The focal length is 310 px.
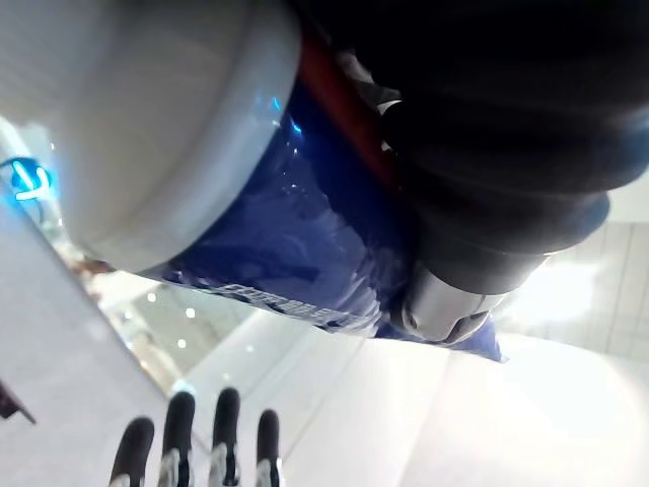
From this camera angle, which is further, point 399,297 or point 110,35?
point 399,297

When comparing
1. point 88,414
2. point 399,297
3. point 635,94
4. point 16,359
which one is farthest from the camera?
point 88,414

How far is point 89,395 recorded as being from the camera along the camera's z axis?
0.435m

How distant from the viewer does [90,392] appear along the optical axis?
1.430ft

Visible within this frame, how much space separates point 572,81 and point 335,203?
3.8 centimetres

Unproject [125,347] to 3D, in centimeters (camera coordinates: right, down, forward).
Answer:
(-31.8, 14.3, 46.5)

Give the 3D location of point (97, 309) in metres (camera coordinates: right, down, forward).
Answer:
(-0.336, 0.080, 0.433)

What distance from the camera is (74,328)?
1.364 ft

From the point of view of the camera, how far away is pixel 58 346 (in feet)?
1.323

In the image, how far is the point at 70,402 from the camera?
41.7 cm

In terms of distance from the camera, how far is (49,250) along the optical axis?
38.7cm

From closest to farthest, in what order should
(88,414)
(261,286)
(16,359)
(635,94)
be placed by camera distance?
(635,94)
(261,286)
(16,359)
(88,414)

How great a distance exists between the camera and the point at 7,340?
14.23 inches

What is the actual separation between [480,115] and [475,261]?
30mm

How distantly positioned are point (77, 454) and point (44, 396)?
103mm

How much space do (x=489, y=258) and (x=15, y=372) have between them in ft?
1.781

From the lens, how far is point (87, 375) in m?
0.431

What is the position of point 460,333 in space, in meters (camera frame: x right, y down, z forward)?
(0.035, 0.022, 0.083)

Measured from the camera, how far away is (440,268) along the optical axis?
0.071 metres

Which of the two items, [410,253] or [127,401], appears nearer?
[410,253]

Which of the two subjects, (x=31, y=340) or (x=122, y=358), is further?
(x=122, y=358)

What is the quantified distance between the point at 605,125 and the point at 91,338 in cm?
56.3
